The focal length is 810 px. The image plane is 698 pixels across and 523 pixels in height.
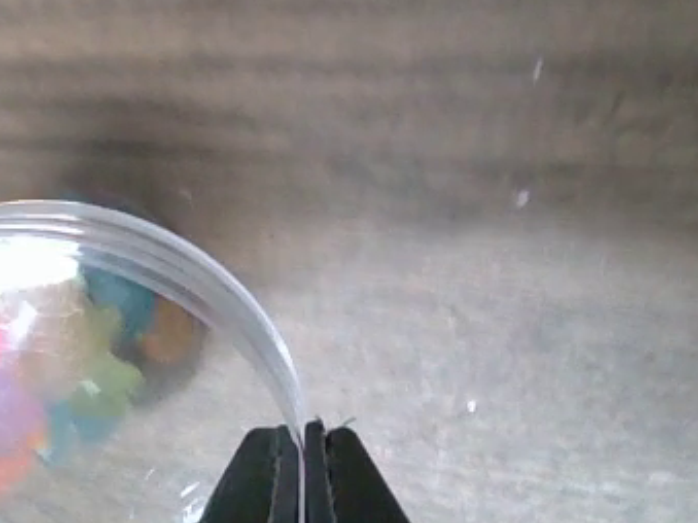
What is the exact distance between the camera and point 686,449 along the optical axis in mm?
174

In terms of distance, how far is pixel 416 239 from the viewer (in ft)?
0.608

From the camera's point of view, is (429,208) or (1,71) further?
(1,71)

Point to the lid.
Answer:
(21, 433)

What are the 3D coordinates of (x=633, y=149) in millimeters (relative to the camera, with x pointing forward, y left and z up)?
(167, -58, 23)

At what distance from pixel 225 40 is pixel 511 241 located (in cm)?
8.4

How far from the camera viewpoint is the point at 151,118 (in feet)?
0.666

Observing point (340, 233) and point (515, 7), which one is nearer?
point (515, 7)

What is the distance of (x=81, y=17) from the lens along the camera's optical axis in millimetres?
205

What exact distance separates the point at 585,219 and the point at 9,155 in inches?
6.12

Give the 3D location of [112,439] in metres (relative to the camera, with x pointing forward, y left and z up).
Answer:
(0.219, 0.065, -0.048)

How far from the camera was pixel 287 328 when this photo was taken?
200 millimetres

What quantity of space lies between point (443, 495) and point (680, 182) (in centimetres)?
8.7

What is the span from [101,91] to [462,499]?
0.136m

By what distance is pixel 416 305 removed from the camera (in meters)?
0.188

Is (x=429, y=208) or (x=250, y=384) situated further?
(x=250, y=384)

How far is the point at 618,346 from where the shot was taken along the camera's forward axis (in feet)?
0.573

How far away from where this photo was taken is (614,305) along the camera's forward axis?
0.174m
